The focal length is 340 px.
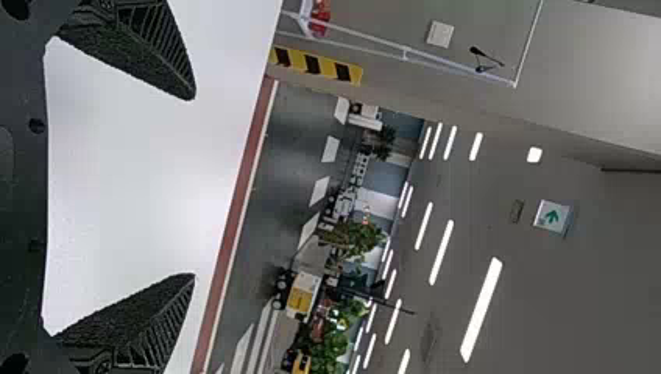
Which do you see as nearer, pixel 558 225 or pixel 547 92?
pixel 547 92

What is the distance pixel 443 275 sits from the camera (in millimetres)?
5770

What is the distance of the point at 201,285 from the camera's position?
541 mm

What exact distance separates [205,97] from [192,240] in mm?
199

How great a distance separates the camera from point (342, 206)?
9.509 m

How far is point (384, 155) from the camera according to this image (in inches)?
569.62

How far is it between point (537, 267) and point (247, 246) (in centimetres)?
281.8

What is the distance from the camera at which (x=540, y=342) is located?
2687mm

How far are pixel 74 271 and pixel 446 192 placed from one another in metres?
7.531

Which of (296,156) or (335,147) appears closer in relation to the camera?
(296,156)

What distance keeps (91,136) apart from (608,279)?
286.4 centimetres

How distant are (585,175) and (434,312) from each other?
12.177ft

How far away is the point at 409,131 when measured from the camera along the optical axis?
46.943 feet

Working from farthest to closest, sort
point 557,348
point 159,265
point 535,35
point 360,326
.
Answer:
point 360,326, point 557,348, point 535,35, point 159,265

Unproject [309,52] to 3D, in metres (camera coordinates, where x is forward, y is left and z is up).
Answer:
(1.970, 0.124, 0.781)

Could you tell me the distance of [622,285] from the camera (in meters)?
2.070

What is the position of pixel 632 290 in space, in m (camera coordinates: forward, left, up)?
(1.996, -1.798, -0.628)

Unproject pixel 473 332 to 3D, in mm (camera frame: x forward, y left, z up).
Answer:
(3923, -1666, -1723)

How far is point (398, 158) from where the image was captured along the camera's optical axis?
14538 mm

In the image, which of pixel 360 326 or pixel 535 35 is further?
pixel 360 326

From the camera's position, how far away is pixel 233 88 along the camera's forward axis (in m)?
0.460

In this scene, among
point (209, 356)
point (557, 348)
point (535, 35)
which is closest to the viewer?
point (535, 35)

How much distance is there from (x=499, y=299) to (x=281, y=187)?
2782mm
